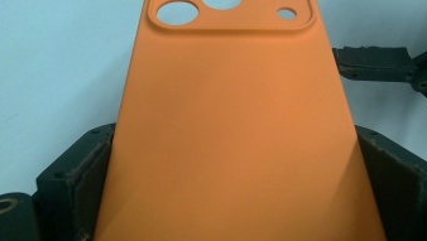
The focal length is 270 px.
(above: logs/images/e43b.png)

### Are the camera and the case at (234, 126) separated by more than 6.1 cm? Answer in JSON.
{"estimate": true}

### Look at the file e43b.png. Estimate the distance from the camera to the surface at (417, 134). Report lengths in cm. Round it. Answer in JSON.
{"estimate_cm": 21}

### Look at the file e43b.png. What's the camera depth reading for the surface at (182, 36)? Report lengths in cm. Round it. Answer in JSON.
{"estimate_cm": 9}

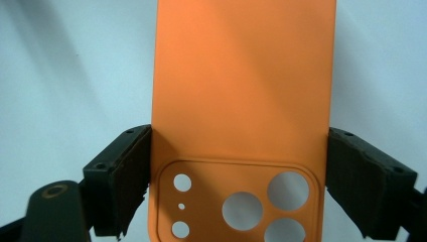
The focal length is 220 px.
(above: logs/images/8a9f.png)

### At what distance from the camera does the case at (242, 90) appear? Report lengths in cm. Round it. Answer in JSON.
{"estimate_cm": 8}

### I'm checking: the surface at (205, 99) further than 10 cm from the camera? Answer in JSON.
{"estimate": false}

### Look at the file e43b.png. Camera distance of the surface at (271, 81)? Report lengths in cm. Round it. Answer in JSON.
{"estimate_cm": 9}

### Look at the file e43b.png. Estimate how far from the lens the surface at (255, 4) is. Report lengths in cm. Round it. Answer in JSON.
{"estimate_cm": 10}

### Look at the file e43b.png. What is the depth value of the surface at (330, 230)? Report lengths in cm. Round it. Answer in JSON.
{"estimate_cm": 7}

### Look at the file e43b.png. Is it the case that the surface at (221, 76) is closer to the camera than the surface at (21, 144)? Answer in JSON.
{"estimate": true}

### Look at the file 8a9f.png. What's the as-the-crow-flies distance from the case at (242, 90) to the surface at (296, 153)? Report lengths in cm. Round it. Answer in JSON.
{"estimate_cm": 3}

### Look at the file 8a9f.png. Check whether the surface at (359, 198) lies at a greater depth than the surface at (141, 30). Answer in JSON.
{"estimate": false}

